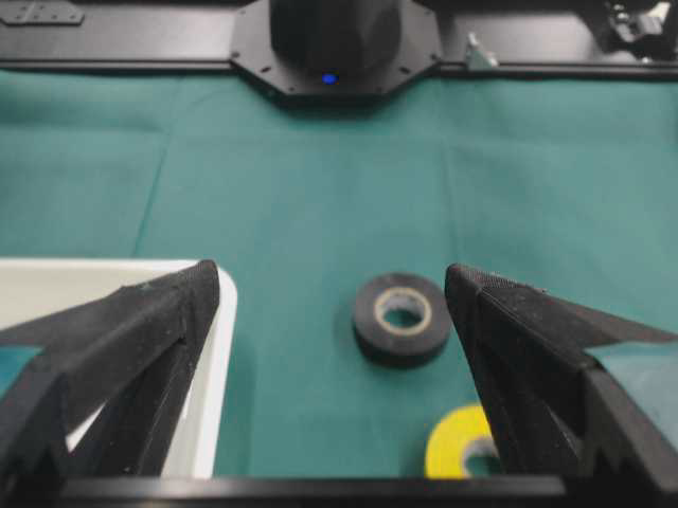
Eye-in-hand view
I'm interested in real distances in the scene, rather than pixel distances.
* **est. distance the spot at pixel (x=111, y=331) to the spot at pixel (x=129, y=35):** 67.3 cm
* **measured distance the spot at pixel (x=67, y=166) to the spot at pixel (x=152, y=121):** 8.7 cm
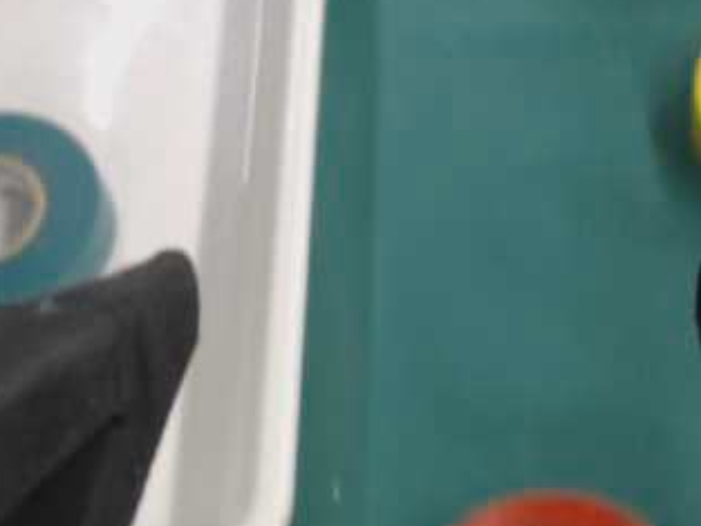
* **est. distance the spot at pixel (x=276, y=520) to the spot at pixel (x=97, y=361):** 23.9 cm
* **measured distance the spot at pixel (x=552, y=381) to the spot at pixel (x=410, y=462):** 4.8 cm
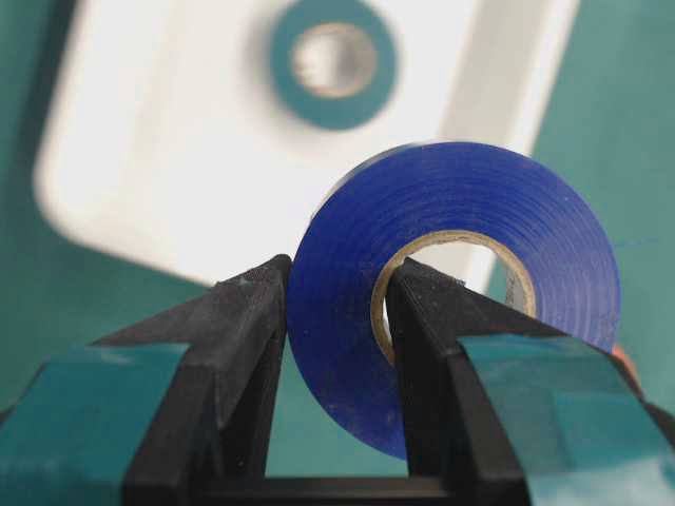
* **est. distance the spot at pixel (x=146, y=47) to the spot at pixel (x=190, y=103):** 3.7 cm
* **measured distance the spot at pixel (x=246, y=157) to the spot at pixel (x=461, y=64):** 12.7 cm
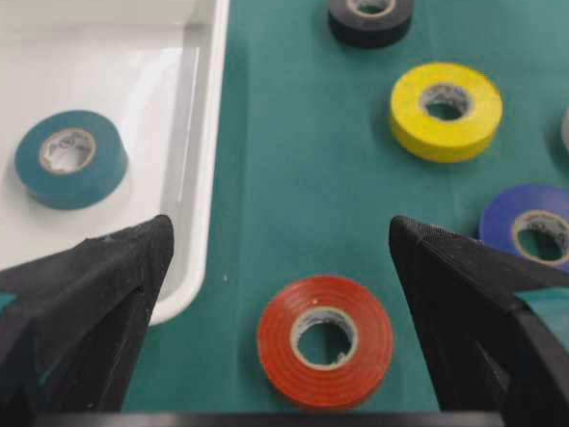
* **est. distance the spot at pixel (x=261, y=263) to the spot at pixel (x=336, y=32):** 20.5 cm
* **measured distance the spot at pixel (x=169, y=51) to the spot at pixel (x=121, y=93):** 5.3 cm
